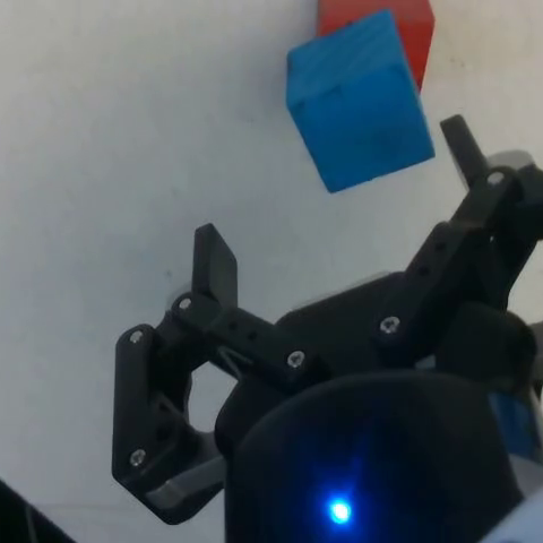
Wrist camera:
**Question:** How wide is the blue cube at x=361, y=98 where the fingers would close on it?
**Answer:** 48 millimeters

**Question:** Next, the distance between the red cube at x=413, y=33 and the blue cube at x=361, y=98.
**Answer:** 59 millimeters

**Question:** How much distance separates the camera from the blue cube at x=361, y=98?
**Answer:** 272 millimeters

